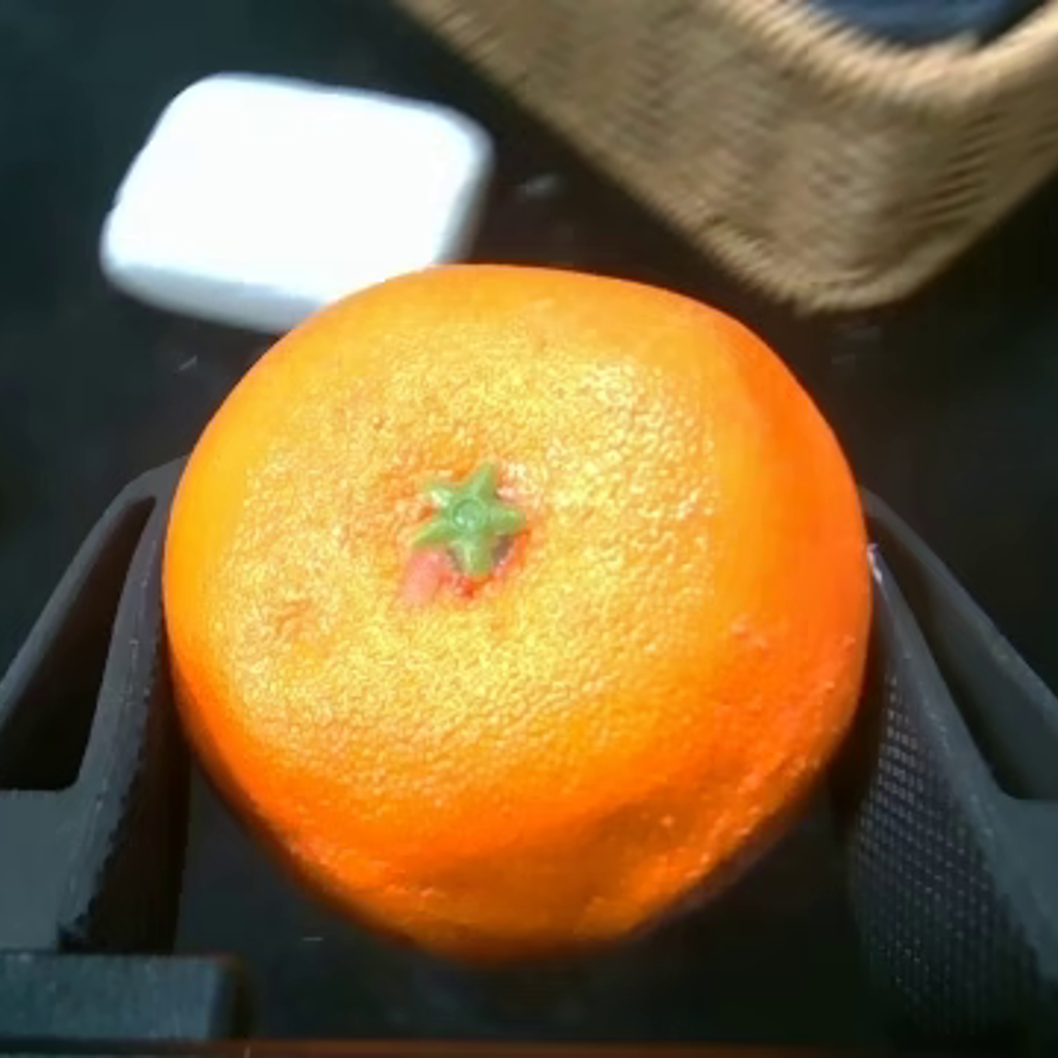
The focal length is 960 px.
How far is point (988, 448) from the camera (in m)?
0.205
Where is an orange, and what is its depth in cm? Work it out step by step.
Location: (521, 574)
Opposite edges: (168, 611), (868, 611)
Size in the image = 868 - 168 = 700 px
Real size ≈ 6.9 cm
Depth = focal length · real size / size in the image = 960 · 6.9 / 700 = 9.5 cm
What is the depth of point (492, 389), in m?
0.094
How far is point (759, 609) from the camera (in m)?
0.085
